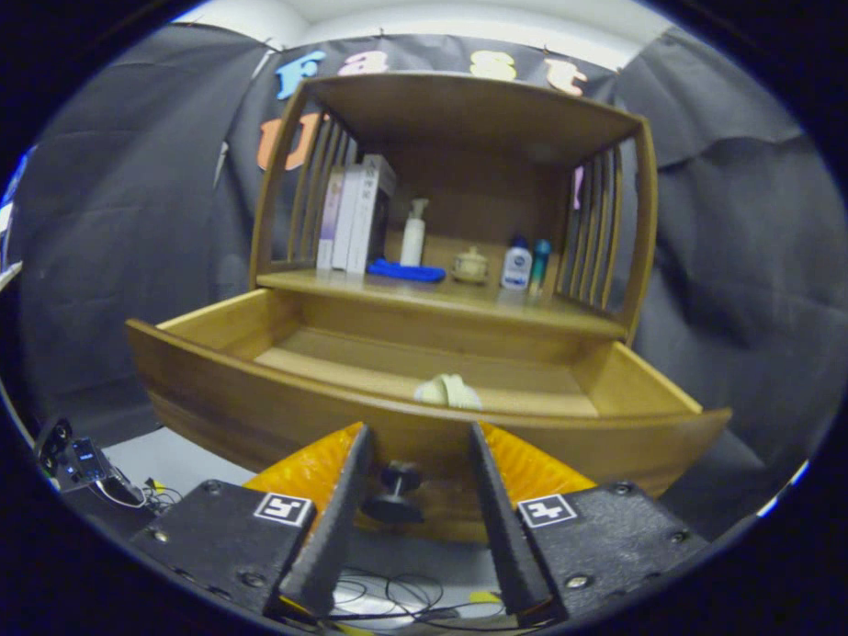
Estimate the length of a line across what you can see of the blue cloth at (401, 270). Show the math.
Actual span ≈ 14.7 cm
Opposite edges: (369, 265), (442, 278)
Span in pixels = √((442 - 369)² + (278 - 265)²) = 74 px
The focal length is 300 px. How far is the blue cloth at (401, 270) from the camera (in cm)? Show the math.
Depth = focal length · actual span / span in pixels = 300 · 14.7 / 74 = 59.6 cm
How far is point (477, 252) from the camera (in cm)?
64.3
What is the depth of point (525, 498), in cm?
7.3
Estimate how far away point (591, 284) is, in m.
0.487
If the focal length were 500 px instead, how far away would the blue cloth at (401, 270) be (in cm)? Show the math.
Depth = focal length · actual span / span in pixels = 500 · 14.7 / 74 = 99.3 cm
